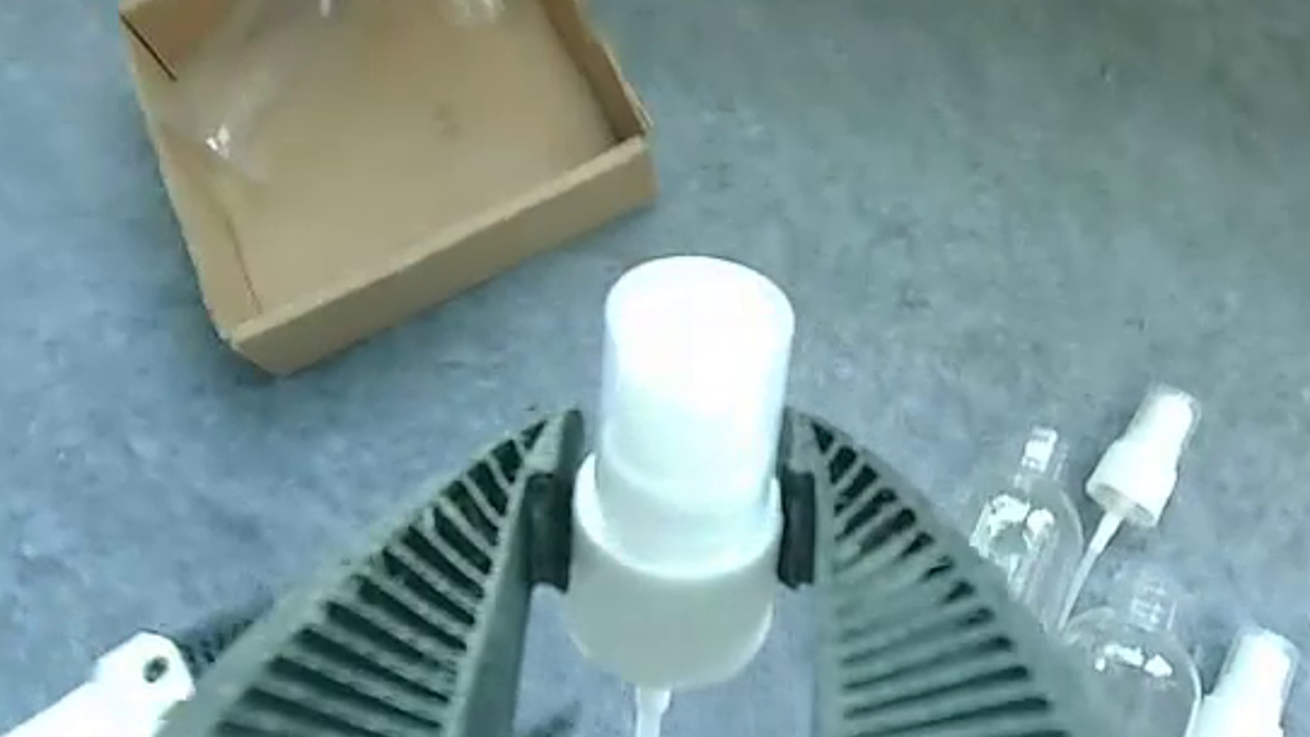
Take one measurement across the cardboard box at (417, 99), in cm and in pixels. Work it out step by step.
True size ≈ 15.8 cm
Edges: (171, 198), (592, 29)
Size in pixels = sqrt((592 - 171)^2 + (198 - 29)^2) = 454 px
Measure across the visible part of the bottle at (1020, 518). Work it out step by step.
True size ≈ 3.2 cm
Edges: (982, 507), (1081, 537)
Size in pixels = sqrt((1081 - 982)^2 + (537 - 507)^2) = 103 px
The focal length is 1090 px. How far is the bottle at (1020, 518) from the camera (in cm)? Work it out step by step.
Depth = focal length * true size / size in pixels = 1090 * 3.2 / 103 = 33.9 cm
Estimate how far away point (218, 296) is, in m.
0.361
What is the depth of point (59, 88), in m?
0.450
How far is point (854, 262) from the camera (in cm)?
39.5
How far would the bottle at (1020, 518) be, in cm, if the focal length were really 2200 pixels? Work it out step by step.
Depth = focal length * true size / size in pixels = 2200 * 3.2 / 103 = 68.3 cm
